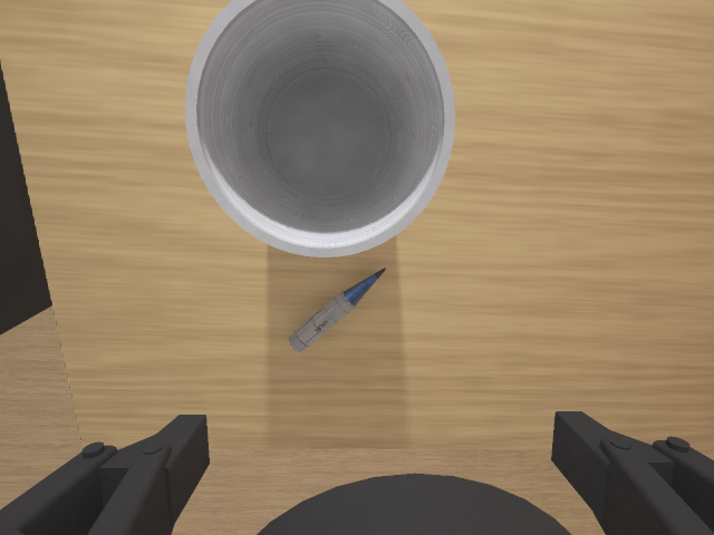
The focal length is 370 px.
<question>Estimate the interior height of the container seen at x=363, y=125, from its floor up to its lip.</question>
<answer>6.2 in</answer>
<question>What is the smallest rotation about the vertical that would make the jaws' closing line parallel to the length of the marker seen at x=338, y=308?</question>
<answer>41°</answer>
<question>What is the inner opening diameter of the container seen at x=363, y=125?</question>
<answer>3.6 in</answer>
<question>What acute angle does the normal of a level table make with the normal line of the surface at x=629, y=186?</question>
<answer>0°</answer>
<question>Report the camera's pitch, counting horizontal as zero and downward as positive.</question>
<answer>71°</answer>
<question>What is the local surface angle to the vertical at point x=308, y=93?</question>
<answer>90°</answer>
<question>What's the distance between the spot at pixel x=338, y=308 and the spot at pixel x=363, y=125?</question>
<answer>5.9 in</answer>
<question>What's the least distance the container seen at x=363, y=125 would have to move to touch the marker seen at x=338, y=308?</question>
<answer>2.7 in</answer>
